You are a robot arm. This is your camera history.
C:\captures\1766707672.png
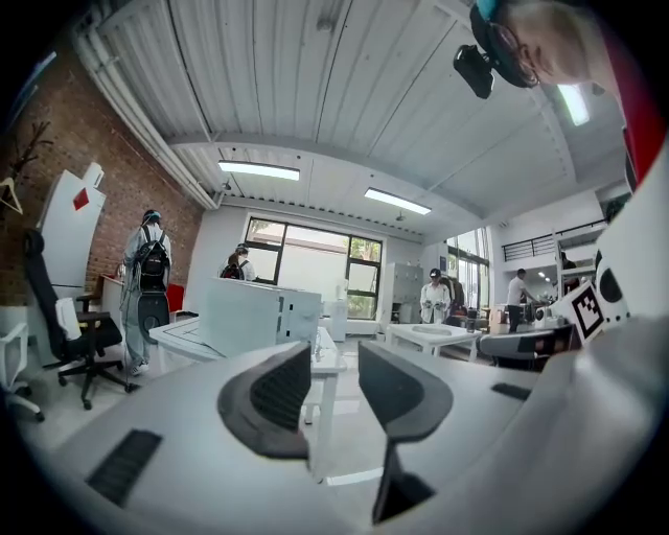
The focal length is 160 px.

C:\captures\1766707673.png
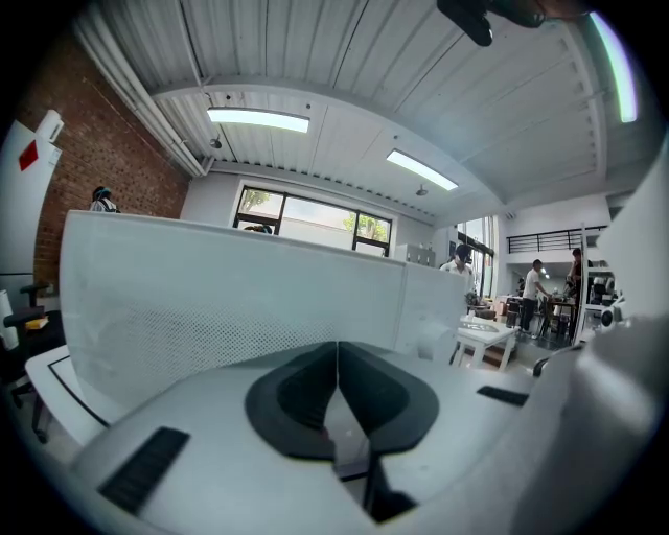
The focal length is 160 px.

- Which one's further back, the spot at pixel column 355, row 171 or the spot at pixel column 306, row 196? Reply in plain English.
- My answer is the spot at pixel column 306, row 196.
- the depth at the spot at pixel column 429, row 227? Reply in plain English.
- 12.5 ft from the camera.
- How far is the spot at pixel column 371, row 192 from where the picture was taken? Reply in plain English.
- Depth: 10.3 ft.
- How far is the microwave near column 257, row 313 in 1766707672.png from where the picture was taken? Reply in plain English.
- Approximately 1.3 ft.
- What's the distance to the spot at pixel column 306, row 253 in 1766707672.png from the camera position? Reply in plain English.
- Maybe 12.1 ft.
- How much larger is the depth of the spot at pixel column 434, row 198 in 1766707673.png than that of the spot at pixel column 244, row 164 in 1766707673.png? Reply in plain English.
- Close to 1.6 ft.
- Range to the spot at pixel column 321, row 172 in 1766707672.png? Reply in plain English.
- Around 7.6 ft.
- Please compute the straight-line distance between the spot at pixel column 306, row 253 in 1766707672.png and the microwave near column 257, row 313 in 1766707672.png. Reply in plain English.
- Around 11.0 ft, point to point.
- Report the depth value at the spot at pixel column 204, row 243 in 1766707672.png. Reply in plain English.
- Roughly 9.4 ft from the viewpoint.
